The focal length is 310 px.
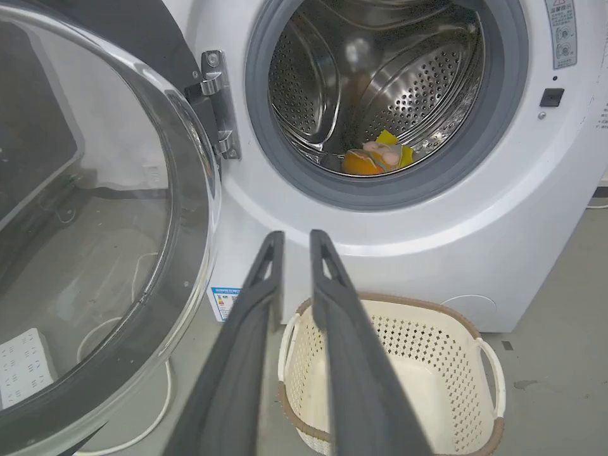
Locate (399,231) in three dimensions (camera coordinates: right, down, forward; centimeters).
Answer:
(15.3, 0.6, 49.5)

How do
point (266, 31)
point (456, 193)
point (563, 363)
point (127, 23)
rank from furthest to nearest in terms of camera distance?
point (563, 363) → point (456, 193) → point (266, 31) → point (127, 23)

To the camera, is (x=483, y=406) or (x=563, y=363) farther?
(x=563, y=363)

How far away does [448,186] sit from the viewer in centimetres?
44.3

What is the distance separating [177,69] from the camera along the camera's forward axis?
0.303m

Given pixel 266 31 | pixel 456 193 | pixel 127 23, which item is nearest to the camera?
pixel 127 23

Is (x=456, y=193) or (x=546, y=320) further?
(x=546, y=320)

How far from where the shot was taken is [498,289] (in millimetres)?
536

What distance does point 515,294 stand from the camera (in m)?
0.539

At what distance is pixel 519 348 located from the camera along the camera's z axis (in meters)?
0.615

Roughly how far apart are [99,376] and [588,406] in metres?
0.746

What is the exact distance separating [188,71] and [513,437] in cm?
71.5

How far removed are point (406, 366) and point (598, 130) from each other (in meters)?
0.476

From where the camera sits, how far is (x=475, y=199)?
45.1cm

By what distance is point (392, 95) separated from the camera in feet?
2.333

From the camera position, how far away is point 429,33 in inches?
23.47

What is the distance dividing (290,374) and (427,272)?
27.8cm

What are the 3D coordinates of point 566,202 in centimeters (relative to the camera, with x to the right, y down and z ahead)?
(36.5, -3.5, 41.9)

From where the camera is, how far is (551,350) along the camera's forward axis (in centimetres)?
60.5

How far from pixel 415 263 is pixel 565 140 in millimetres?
262

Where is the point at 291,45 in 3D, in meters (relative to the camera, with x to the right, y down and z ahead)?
(-0.029, -0.402, 0.665)

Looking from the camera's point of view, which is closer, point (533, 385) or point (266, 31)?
point (266, 31)

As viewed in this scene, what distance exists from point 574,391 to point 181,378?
0.732 metres
